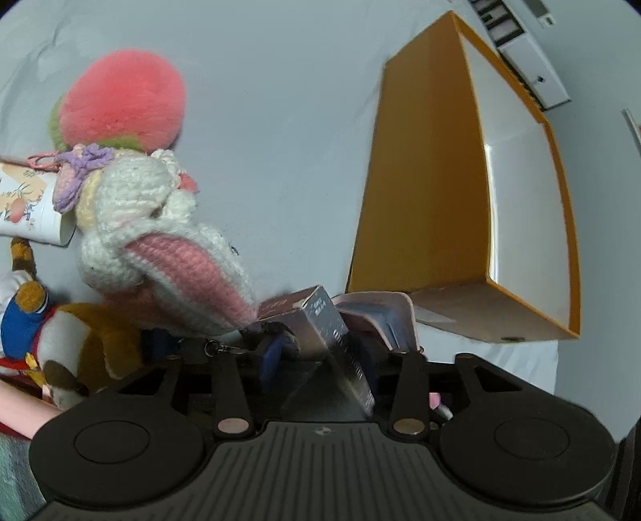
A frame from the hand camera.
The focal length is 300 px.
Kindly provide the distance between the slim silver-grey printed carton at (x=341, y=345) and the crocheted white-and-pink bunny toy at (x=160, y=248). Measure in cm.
9.0 cm

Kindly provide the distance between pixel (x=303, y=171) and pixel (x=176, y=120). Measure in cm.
10.6 cm

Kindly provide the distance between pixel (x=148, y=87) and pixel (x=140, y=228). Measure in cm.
8.8 cm

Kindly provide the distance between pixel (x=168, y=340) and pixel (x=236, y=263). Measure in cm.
5.6 cm

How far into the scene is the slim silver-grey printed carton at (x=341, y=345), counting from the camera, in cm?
13.7 cm

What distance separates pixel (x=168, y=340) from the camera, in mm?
135 mm

